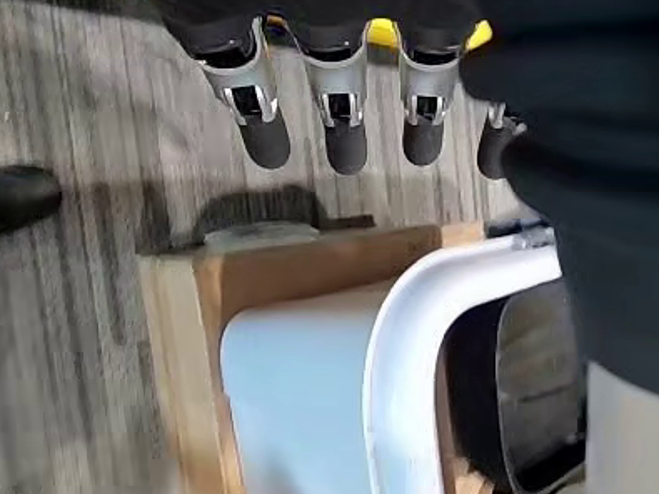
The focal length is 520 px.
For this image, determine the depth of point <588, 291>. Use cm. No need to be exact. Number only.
6
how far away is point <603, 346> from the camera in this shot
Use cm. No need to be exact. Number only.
6
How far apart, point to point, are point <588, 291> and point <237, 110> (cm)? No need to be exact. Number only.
12
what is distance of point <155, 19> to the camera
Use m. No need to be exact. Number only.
0.68
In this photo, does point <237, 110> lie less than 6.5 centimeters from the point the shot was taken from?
no
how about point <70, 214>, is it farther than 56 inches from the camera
no
